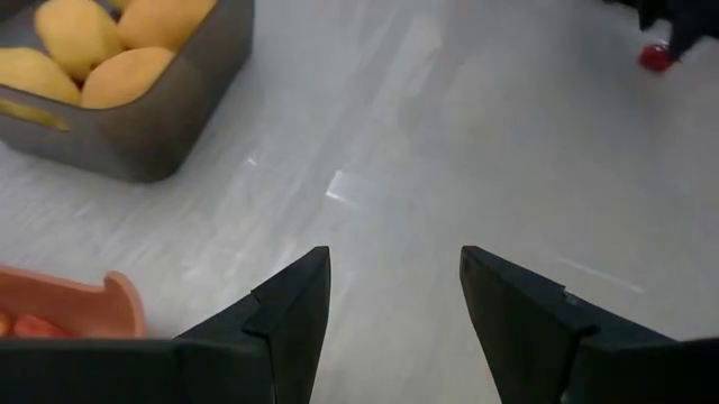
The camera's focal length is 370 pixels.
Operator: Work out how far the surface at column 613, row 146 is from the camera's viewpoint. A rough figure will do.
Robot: ~0.36 meters
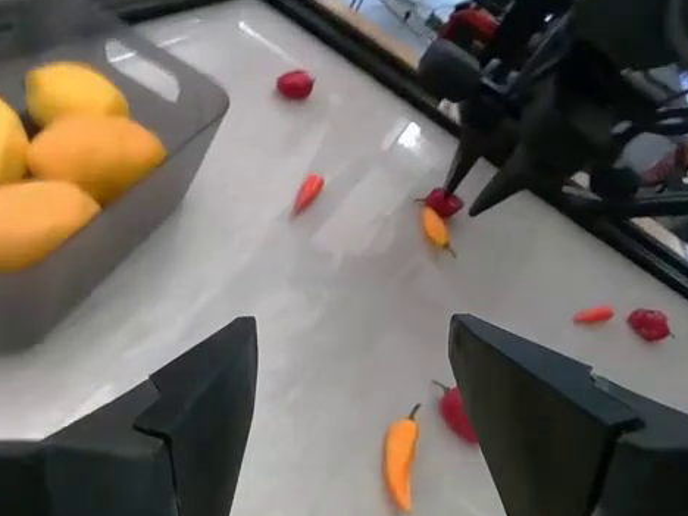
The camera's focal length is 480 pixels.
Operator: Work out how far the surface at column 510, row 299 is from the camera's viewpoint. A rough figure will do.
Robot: ~0.44 meters
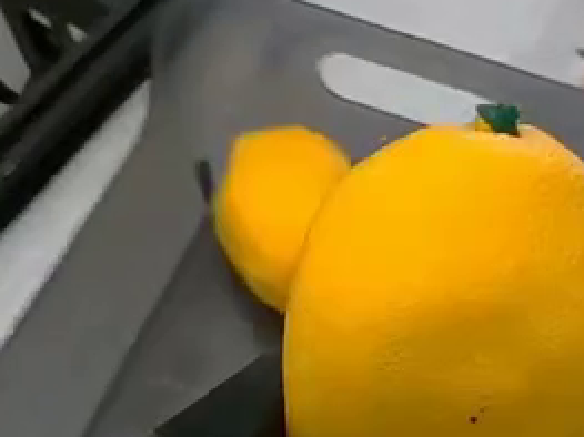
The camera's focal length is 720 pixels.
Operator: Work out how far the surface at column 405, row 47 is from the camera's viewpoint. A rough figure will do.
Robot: ~0.21 meters
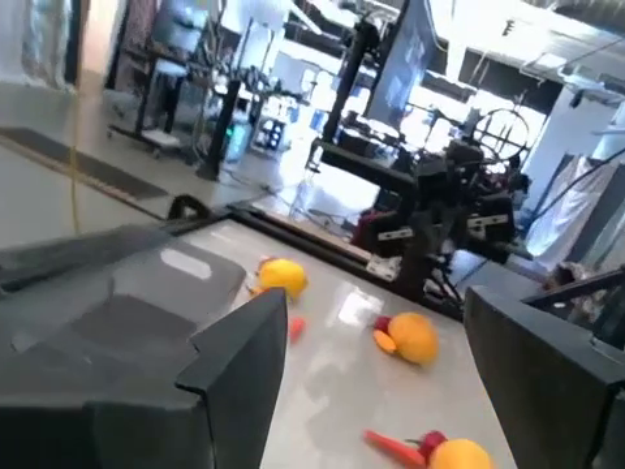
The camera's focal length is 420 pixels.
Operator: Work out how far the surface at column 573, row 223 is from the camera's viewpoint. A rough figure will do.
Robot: ~4.39 meters
